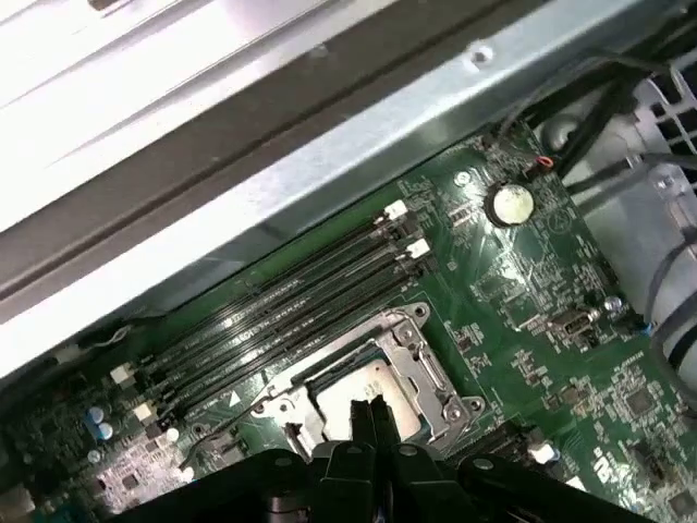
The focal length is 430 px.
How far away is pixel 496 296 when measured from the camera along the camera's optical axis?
0.715 feet

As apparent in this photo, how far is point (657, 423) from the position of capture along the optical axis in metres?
0.222

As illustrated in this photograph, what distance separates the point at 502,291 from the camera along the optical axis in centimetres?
21.8

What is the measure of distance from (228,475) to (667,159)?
0.838ft

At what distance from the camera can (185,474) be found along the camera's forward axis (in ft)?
0.684

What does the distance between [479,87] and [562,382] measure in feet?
0.647

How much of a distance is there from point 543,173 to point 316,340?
137 mm

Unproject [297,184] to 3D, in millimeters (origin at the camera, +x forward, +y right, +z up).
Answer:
(66, -7, 13)

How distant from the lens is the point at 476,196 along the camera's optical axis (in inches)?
8.54

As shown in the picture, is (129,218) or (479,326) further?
(479,326)

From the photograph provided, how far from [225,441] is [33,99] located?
20.9 centimetres

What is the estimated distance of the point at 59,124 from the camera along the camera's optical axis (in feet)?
0.758

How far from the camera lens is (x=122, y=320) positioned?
19.1 cm

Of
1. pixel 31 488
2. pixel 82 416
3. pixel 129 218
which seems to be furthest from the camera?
pixel 82 416

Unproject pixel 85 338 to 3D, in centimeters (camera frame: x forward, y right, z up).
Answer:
(17.5, -10.7, -2.8)

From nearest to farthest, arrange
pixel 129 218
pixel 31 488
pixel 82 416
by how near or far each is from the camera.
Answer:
1. pixel 129 218
2. pixel 31 488
3. pixel 82 416

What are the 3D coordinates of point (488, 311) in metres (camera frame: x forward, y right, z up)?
(0.218, 0.072, -0.021)

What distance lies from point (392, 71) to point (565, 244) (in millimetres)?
186

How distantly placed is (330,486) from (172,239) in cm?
6.5

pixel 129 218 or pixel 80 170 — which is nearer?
pixel 129 218

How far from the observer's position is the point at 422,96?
0.219ft

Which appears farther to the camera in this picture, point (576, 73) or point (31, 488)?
point (576, 73)

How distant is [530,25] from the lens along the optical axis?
0.219ft
